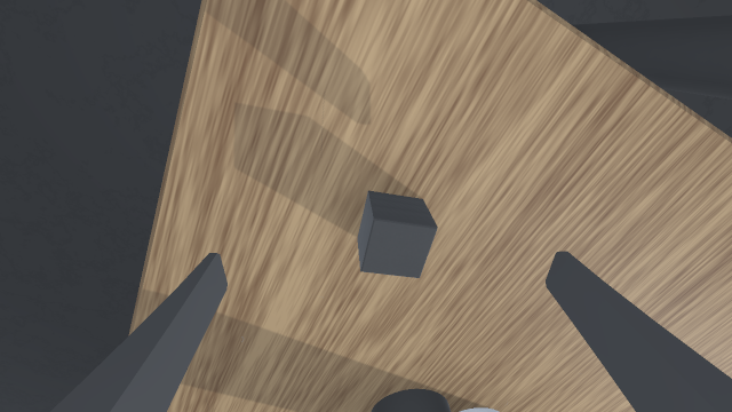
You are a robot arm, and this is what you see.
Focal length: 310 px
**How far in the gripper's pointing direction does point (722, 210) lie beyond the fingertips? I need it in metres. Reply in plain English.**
Looking down the gripper's axis, the fingertips are behind point (722, 210) by 0.036 m.

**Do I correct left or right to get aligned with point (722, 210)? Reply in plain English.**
To bring the tool in line with point (722, 210), nudge it right.

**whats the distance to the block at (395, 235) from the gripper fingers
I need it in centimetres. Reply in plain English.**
The block at (395, 235) lies roughly 1.1 cm from the fingertips.

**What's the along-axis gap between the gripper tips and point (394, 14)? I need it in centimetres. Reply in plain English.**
The axial distance from the jaws to point (394, 14) is 2.9 cm.

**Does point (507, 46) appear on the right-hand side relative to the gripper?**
yes

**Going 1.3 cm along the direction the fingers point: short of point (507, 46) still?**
yes

